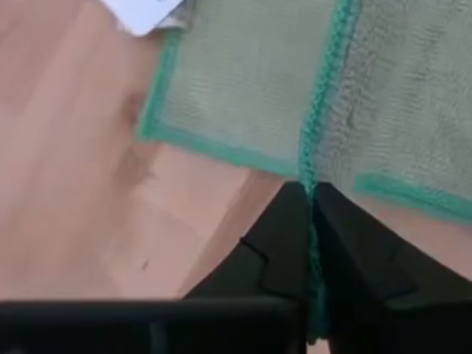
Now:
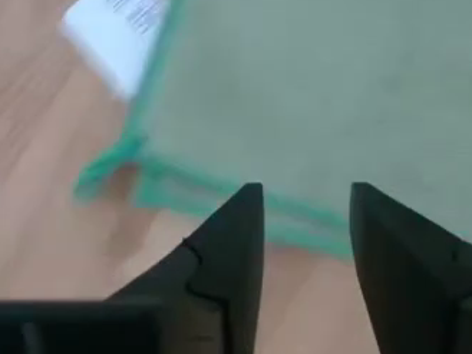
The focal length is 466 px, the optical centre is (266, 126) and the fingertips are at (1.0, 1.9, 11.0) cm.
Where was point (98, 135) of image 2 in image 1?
[105, 66]
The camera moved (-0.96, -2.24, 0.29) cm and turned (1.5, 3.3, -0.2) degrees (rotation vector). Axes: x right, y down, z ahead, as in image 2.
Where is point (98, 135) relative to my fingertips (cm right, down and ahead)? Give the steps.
In image 1: (105, 66)
Lens distortion: small
Corrected for the turn = (105, 66) rotated by (-1.5, -3.3, 0.2) degrees = (75, 77)
Disparity in y = 77 - 135 = -58 px
Pixels from centre = 77 - 126 = -49 px
Depth = (focal length · move down - pixels from centre · move ahead) / disparity = (466 · (-2.24) - (-49) · 0.29) / (-58) = (-1043.84 - (-14.21)) / (-58) = -1029.63 / (-58) = 17.8 cm
Right of the camera = (x - centre x) · depth / focal length = (98 - 266) · 17.8 / 466 = -6.4 cm
Down from the camera = (y - centre y) · depth / focal length = (135 - 126) · 17.8 / 466 = 0.3 cm
From the fingertips = (right, down, depth) - fingertips = (-6.4, 0.3, 17.8) - (1.0, 1.9, 11.0) = (-7.4, -1.6, 6.8) cm
Would closing now pinch that exact spot? no
